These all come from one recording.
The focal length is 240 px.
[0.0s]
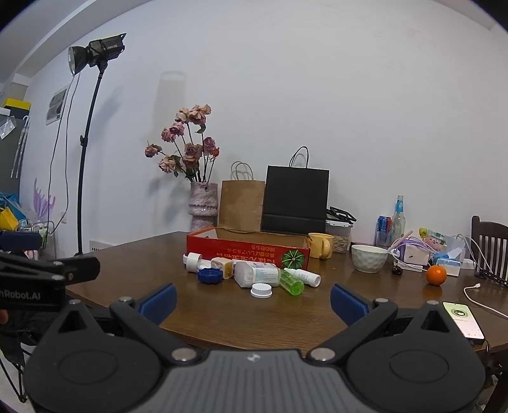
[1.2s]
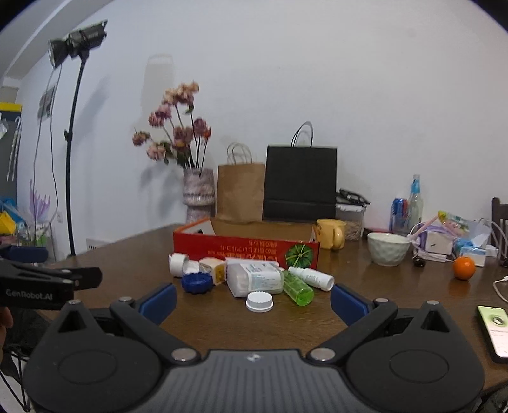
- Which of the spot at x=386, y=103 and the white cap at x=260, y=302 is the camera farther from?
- the spot at x=386, y=103
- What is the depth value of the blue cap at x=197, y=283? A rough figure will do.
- ~38 centimeters
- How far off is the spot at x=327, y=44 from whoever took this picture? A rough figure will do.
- ~76 centimeters
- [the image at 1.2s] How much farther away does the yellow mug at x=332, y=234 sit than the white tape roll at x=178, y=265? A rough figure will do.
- ~24 centimeters
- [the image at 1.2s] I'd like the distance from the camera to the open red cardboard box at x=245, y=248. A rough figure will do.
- ~51 centimeters
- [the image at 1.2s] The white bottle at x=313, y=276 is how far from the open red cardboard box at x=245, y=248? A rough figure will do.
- ~16 centimeters
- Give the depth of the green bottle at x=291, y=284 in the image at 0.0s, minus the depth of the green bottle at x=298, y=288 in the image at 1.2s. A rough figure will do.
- 10 centimeters
